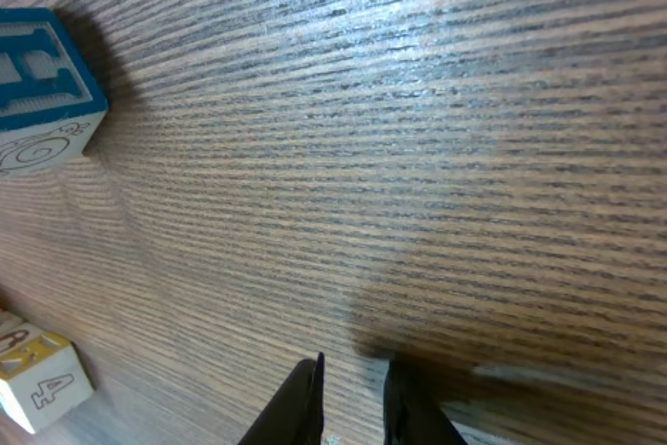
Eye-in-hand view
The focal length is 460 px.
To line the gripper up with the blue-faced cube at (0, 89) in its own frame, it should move 3 inches left and 2 inches up.
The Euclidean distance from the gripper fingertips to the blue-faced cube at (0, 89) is 4 inches.
